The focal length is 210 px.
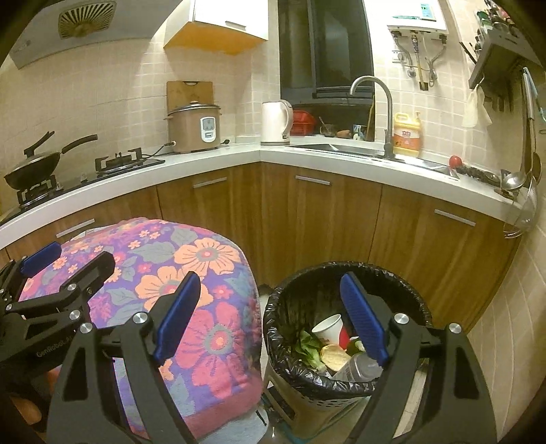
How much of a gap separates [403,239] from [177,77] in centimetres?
138.7

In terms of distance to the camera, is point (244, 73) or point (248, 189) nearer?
point (248, 189)

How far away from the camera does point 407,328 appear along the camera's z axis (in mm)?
62

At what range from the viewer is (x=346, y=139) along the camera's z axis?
112.9 centimetres

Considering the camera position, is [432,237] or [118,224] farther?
[432,237]

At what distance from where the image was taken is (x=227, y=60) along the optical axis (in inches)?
43.99

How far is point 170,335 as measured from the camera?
67 mm

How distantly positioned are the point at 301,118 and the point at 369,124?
17.50 inches

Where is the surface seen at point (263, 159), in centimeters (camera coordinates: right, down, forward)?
(-3.4, -25.8, 84.1)

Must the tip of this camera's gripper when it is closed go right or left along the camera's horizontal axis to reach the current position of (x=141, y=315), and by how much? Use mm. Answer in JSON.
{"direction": "left", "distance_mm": 53}

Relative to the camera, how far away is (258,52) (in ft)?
3.49

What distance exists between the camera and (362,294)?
0.09m

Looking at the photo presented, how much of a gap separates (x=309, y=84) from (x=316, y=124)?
302 mm

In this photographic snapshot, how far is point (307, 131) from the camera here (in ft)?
4.20

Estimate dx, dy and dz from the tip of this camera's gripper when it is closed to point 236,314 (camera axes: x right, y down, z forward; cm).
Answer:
(-4.3, 7.3, 10.0)

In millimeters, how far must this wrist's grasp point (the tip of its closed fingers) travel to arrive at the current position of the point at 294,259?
816

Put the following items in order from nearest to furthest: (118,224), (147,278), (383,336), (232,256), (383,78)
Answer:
(383,336) → (147,278) → (232,256) → (118,224) → (383,78)

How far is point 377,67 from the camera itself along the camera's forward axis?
2.669ft

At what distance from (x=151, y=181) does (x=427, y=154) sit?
3.928ft

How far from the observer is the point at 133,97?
80.1 centimetres

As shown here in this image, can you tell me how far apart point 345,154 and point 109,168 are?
2.975 ft

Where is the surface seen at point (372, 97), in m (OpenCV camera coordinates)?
(0.572, -0.709, 0.941)

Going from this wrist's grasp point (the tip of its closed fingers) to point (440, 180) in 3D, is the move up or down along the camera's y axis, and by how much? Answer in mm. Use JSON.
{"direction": "up", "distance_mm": 146}

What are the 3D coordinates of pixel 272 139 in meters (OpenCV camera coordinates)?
(-0.001, -0.417, 1.004)

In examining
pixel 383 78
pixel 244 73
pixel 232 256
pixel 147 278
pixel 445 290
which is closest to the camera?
pixel 147 278

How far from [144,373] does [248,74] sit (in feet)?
4.84

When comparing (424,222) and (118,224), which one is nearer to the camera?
(118,224)
